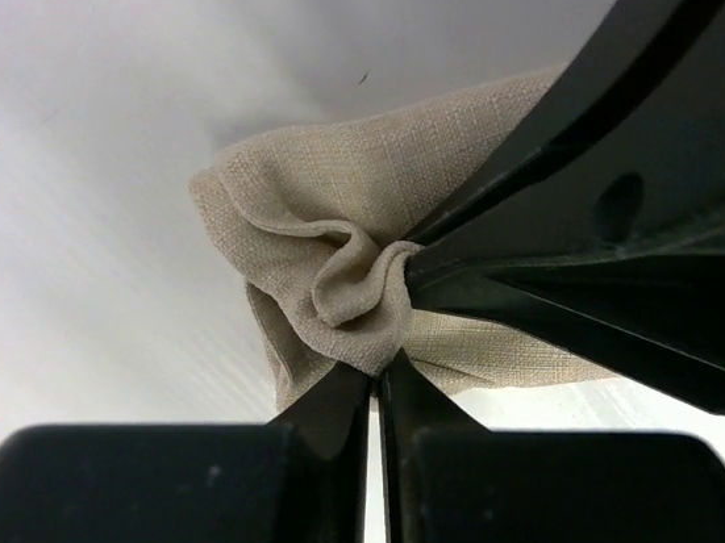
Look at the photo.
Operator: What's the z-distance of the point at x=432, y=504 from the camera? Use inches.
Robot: 1.4 in
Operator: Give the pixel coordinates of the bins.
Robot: can't see any bins
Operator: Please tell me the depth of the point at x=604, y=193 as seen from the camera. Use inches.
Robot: 2.4 in
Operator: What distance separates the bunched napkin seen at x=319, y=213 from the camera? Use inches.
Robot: 4.9 in
